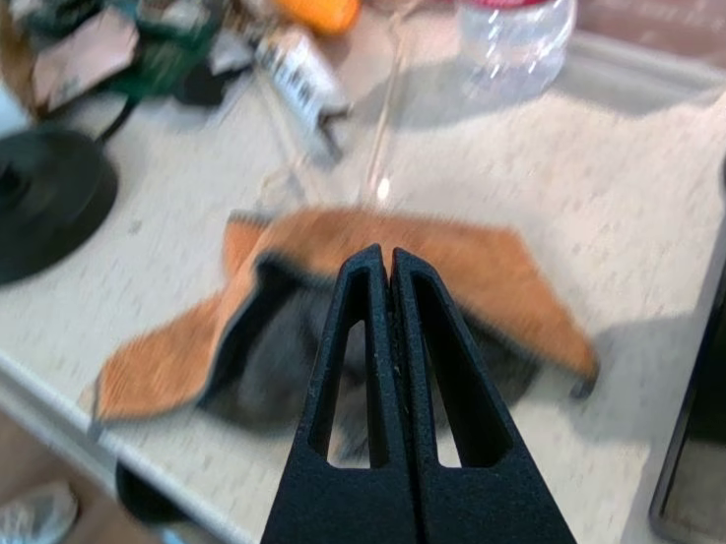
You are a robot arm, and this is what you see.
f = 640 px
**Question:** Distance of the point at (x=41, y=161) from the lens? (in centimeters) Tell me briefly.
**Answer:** Maybe 39.5 cm.

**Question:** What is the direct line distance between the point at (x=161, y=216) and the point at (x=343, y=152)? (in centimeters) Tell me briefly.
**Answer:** My estimate is 11.6 cm.

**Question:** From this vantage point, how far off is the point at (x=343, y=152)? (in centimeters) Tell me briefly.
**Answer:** The point at (x=343, y=152) sits about 39.1 cm away.

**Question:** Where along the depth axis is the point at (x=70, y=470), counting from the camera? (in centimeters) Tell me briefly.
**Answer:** Roughly 120.2 cm.

